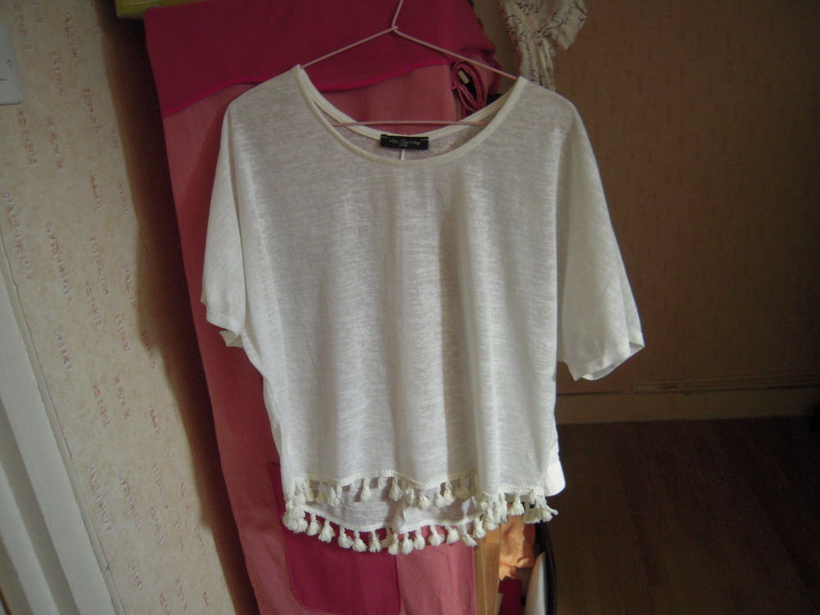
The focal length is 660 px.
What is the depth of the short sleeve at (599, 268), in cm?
90.3
